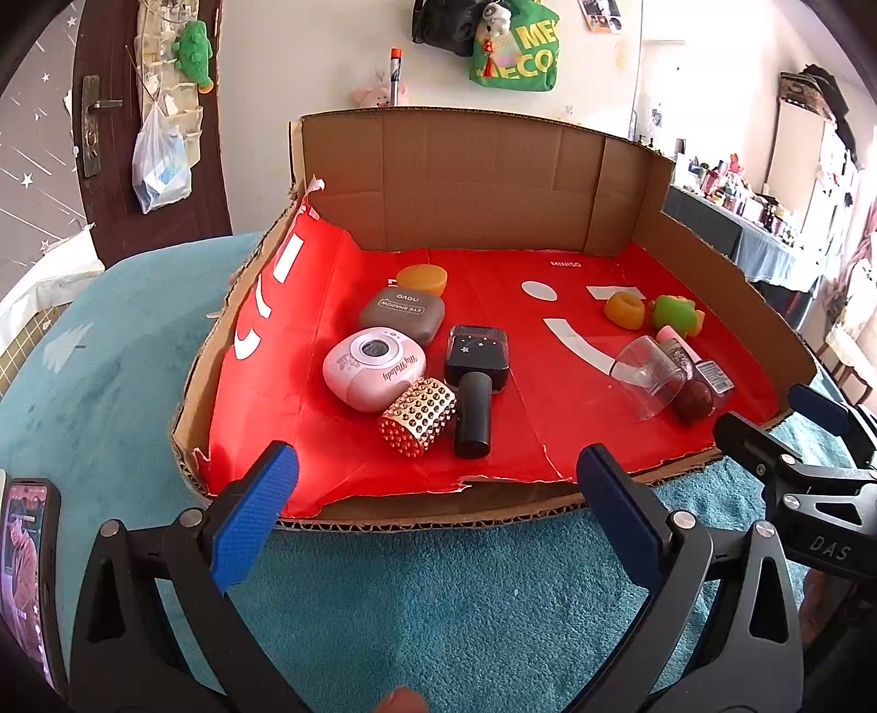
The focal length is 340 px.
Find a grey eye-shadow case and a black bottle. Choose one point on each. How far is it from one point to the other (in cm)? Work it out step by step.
Grey eye-shadow case: at (403, 316), depth ≈ 20.3 cm
Black bottle: at (474, 379), depth ≈ 16.8 cm
Gap in the image plane ≈ 5.2 cm
Depth gap = 20.3 - 16.8 = 3.5 cm
Total distance = sqrt(gap in the image plane^2 + depth gap^2) = sqrt(5.2^2 + 3.5^2) = 6.3 cm
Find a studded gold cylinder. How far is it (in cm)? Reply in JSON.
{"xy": [418, 417], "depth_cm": 14.1}
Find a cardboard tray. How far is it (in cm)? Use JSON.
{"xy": [483, 176], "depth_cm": 27.9}
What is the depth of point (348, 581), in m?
0.108
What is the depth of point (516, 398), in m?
0.181
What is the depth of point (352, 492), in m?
0.128
